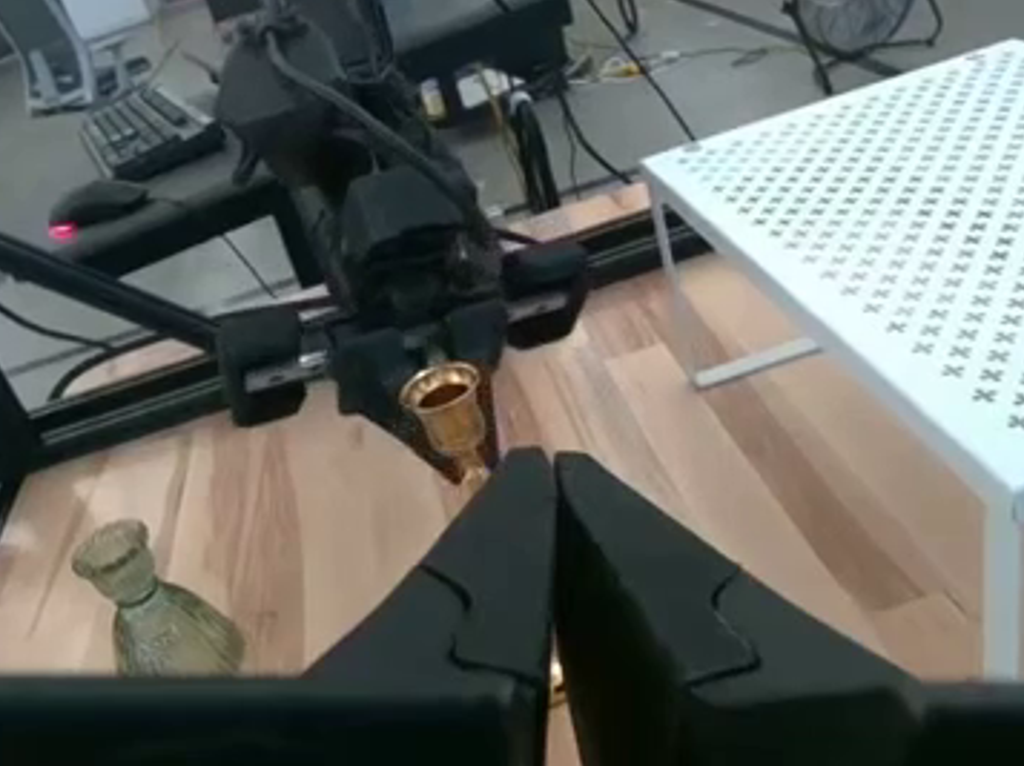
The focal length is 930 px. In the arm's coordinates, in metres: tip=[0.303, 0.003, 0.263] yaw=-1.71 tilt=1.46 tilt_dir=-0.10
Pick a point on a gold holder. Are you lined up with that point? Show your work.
Gold holder: pixel (440, 397)
Where the gripper would land, going straight down: below the image
Error right in the image: about -0.062 m
Error up in the image: about 0.264 m
Image right, in the arm's axes = (cos(yaw), sin(yaw)) = (cos(-1.71), sin(-1.71)) = (-0.139, -0.990)
Image up, in the arm's axes = (-sin(yaw), cos(yaw)) = (0.990, -0.139)
Move = error right * image right + error up * image up = -0.062 * (-0.139, -0.990) + 0.264 * (0.990, -0.139) = (0.270, 0.025) m
New position = tip + move = (0.303, 0.003) + (0.270, 0.025) = (0.573, 0.028) m
Length of the move = sqrt(0.270^2 + 0.025^2) = 0.271 m
Lined up (within 0.02 m)? 0.271 >= 0.02, so no
